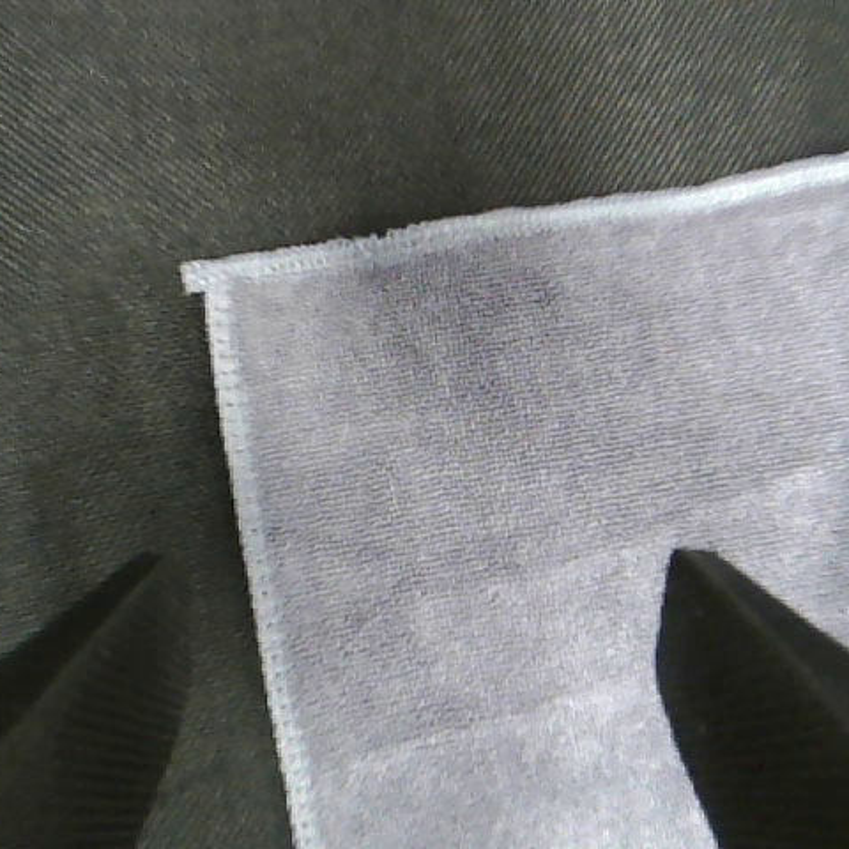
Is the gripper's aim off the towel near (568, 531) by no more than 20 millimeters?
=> No
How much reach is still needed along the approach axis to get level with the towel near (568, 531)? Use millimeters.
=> 71 millimeters
